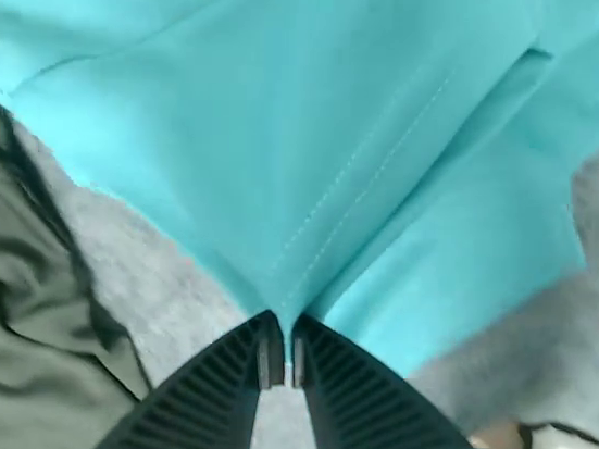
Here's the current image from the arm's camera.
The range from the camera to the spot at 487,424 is 23.1 cm.
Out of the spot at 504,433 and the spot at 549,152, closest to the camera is the spot at 549,152.
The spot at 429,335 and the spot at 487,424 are 6.7 cm apart.
